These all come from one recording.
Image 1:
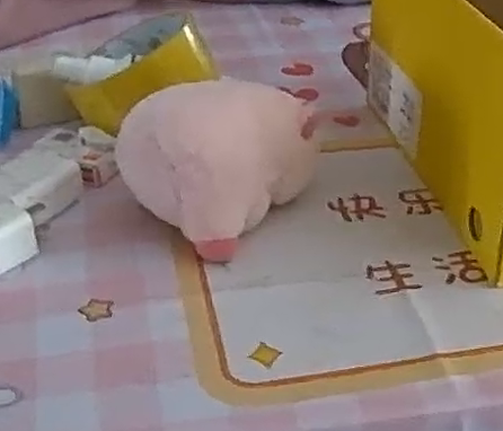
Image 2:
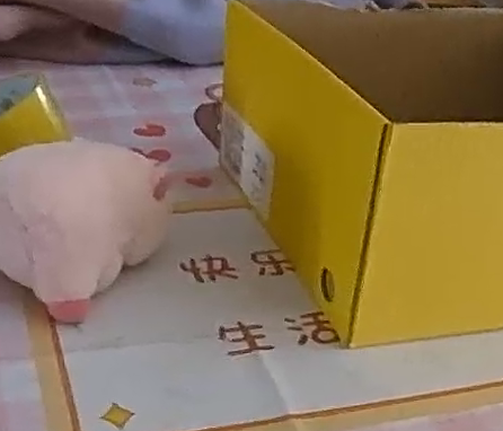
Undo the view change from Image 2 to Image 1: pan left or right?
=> Right
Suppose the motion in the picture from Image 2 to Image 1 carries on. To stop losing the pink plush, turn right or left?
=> Right
